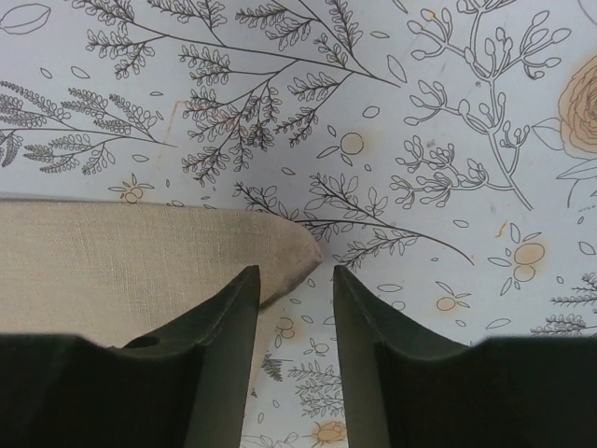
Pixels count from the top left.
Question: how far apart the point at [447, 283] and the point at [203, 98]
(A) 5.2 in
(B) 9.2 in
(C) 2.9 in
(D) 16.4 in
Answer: (A)

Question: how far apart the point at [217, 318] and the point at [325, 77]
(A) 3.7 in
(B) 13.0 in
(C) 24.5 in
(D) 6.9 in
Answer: (A)

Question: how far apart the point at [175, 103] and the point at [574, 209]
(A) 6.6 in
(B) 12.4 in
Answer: (A)

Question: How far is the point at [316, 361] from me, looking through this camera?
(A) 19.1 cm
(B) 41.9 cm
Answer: (A)

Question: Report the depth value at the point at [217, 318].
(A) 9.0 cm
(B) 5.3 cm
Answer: (A)

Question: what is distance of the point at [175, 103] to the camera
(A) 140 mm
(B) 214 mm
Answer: (A)

